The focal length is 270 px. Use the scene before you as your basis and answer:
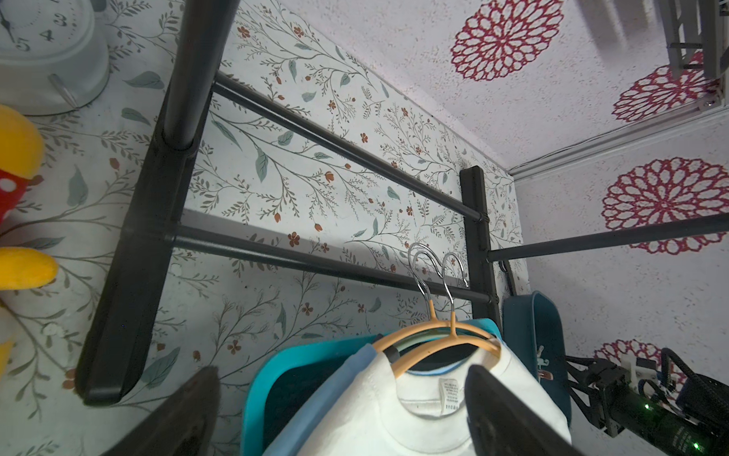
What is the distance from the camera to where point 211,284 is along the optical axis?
254mm

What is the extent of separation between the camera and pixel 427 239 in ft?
1.58

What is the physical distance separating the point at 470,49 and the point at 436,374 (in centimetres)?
50.3

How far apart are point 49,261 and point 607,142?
1017 mm

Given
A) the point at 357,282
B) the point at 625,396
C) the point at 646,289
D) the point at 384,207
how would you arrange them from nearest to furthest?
the point at 357,282 → the point at 384,207 → the point at 625,396 → the point at 646,289

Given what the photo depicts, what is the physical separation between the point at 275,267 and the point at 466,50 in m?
0.48

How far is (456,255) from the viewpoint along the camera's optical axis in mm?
526

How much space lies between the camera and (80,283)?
195mm

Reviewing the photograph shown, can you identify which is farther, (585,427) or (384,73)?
(585,427)

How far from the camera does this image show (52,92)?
18.9cm

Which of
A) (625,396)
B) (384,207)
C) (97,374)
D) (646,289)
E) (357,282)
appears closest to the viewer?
(97,374)

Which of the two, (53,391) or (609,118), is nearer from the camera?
(53,391)

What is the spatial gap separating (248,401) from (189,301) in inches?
4.86

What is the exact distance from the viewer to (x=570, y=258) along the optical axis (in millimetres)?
774

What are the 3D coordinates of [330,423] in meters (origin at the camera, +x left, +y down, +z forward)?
(0.021, 0.111, 0.164)

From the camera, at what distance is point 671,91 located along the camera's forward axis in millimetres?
594

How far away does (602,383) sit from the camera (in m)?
0.50

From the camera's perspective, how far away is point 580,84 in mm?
569

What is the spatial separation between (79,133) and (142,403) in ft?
0.70

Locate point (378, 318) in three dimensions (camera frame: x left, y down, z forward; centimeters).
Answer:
(-1.9, 12.0, 38.6)

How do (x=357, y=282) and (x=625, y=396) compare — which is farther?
(x=625, y=396)

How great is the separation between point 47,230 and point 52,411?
11.9cm

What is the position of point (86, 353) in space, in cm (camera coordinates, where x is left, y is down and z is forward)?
(18.5, 7.9, 17.1)
